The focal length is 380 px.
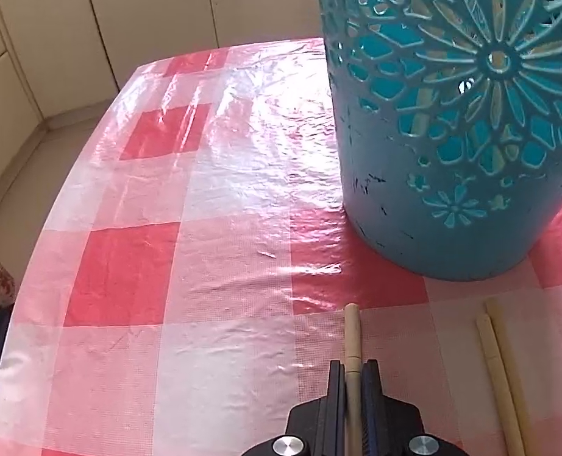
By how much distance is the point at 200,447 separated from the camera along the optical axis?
0.113 m

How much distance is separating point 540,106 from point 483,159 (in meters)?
0.024

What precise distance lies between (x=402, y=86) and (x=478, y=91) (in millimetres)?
21

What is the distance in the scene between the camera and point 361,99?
110 millimetres

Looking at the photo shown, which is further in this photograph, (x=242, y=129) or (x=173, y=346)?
(x=242, y=129)

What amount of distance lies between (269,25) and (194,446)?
107.9 cm

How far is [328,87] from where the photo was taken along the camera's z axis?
0.847 feet

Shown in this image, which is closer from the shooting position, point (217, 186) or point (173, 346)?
point (173, 346)

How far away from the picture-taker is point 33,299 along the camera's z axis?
0.530 ft

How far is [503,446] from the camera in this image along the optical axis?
0.316 feet

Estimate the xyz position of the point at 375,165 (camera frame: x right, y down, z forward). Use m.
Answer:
(0.031, -0.022, 0.124)

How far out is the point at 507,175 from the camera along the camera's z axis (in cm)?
9.5

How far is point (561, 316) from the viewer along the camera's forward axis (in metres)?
0.125

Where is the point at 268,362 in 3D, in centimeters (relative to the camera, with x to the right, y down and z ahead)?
(-0.6, 4.9, 13.3)

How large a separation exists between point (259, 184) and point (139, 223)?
0.066 metres

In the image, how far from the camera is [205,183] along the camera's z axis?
20.3 centimetres

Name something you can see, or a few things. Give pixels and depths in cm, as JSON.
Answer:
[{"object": "checked tabletop", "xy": [228, 271], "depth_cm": 16.2}, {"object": "blue basket", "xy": [478, 83], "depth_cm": 7.7}]
